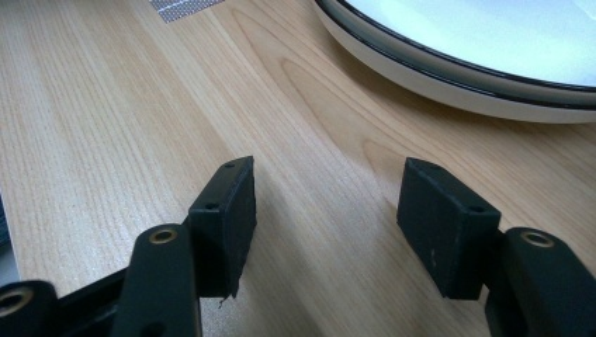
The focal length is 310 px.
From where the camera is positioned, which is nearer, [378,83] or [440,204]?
[440,204]

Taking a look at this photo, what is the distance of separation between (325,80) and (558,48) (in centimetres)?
9.5

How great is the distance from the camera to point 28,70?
146 mm

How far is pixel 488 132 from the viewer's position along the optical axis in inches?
5.00

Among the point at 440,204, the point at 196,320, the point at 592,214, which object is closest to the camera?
the point at 196,320

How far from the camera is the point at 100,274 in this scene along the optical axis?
94mm

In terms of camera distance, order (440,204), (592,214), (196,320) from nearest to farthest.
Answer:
(196,320), (440,204), (592,214)

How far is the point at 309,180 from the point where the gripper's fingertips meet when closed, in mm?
7

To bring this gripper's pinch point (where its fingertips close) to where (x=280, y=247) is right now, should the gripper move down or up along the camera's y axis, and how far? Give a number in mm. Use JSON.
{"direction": "down", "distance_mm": 19}

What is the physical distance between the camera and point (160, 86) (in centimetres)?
14.1

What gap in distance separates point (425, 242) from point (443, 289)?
12mm

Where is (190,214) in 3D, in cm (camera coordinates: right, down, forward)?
(-2.3, 1.0, 6.6)

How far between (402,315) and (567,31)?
138 mm

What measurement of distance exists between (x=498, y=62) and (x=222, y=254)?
12.5 centimetres

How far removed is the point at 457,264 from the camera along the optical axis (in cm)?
6.9

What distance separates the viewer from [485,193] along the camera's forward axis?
0.371 ft

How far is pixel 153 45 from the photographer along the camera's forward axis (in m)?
0.155

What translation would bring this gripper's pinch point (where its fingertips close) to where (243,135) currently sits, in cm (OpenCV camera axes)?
(-3.1, -2.2, 1.4)

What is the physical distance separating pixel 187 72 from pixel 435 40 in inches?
4.44

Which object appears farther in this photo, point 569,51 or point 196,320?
point 569,51

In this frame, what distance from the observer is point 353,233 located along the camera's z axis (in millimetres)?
106

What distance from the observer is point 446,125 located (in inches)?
5.08

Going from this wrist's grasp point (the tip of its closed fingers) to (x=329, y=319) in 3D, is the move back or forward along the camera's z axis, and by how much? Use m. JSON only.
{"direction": "back", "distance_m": 0.020}

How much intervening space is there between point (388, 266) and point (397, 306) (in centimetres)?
1.2

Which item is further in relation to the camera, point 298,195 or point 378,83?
point 378,83

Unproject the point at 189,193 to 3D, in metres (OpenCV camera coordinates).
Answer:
(-0.040, 0.009, 0.114)

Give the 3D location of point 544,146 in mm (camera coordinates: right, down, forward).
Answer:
(101, -9, 123)
